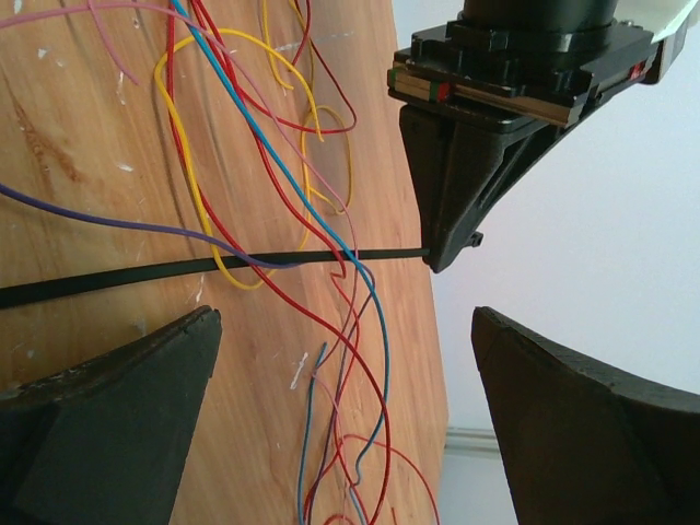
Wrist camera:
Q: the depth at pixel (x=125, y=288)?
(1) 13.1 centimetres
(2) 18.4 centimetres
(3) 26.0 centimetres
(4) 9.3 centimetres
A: (1)
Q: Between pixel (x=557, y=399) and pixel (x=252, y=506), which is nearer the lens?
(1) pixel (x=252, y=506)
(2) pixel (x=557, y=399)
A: (2)
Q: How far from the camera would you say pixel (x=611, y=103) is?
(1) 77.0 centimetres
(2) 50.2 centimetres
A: (2)
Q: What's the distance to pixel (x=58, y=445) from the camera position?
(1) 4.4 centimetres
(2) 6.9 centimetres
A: (2)
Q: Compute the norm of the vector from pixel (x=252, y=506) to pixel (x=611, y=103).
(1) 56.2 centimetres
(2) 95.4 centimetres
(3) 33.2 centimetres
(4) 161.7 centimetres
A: (1)
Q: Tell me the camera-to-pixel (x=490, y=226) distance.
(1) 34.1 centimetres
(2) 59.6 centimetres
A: (2)
